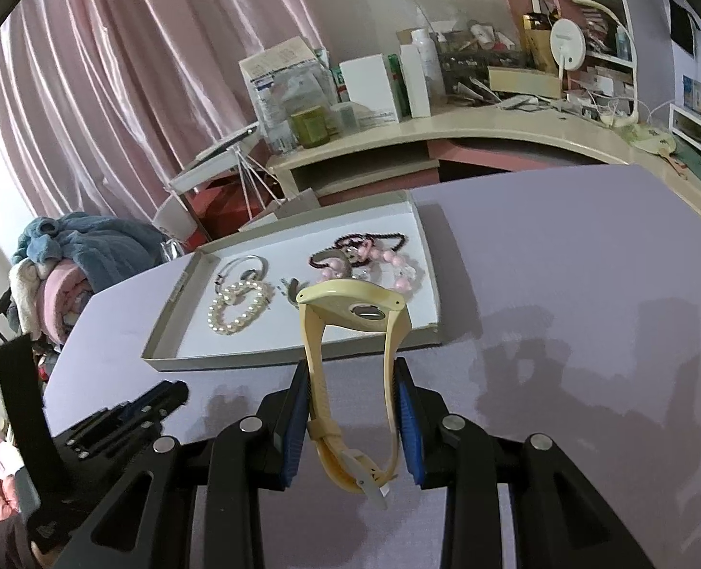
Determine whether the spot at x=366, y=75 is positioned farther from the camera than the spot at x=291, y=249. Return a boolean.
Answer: True
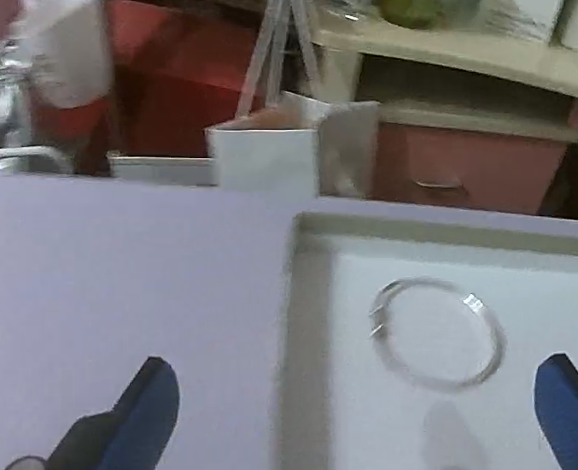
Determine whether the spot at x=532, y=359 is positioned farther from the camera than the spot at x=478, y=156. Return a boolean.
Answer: False
